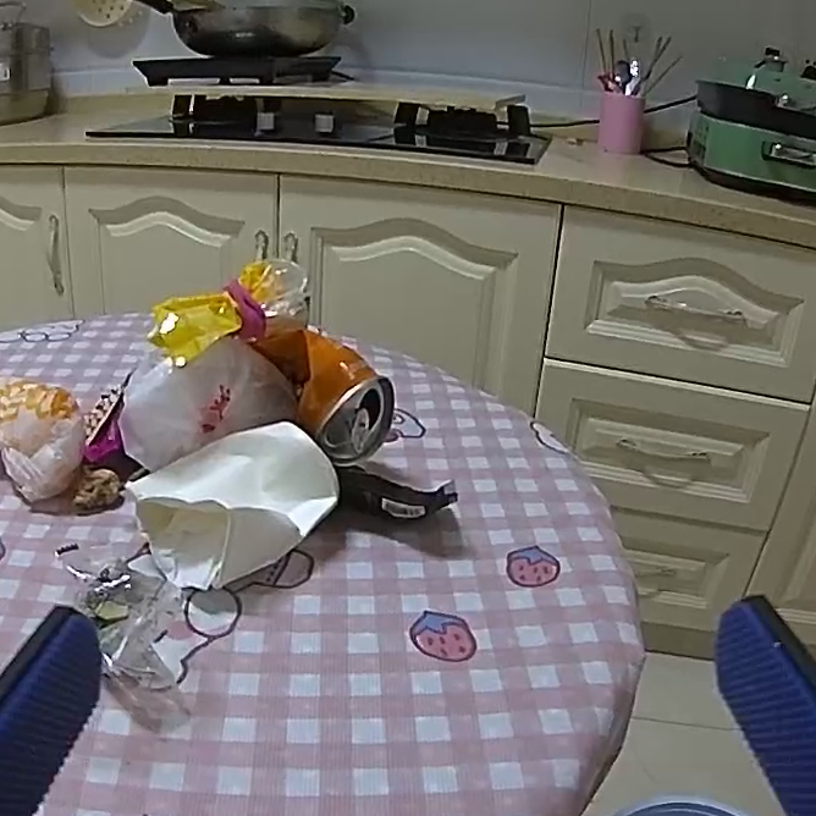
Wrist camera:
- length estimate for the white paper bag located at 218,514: 95 mm
